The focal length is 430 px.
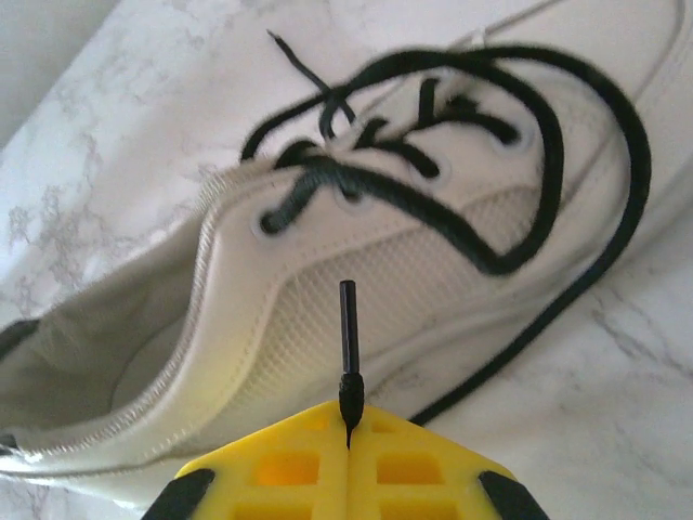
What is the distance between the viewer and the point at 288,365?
3.93 inches

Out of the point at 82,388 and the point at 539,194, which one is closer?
the point at 539,194

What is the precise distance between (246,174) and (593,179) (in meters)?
0.076

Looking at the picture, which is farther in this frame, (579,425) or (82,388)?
(82,388)

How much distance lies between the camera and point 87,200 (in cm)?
32.4

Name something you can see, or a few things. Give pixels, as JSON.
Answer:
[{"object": "black lace", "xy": [348, 347]}]

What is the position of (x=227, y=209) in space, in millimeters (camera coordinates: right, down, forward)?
(-24, -11, 88)

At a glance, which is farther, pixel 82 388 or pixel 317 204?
pixel 82 388

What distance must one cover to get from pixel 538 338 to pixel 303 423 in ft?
0.261

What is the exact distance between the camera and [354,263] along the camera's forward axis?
96 millimetres

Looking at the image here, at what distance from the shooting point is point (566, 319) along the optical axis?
0.409 feet

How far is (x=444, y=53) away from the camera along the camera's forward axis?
0.110 metres

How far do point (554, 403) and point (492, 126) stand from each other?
0.077 metres

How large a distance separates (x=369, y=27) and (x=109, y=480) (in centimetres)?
24.3

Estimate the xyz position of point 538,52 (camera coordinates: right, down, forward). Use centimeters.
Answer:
(4.5, -5.0, 9.9)

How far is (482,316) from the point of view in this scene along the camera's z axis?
131mm

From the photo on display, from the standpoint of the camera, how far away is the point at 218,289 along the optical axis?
0.088 meters

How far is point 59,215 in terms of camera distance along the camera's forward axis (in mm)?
338
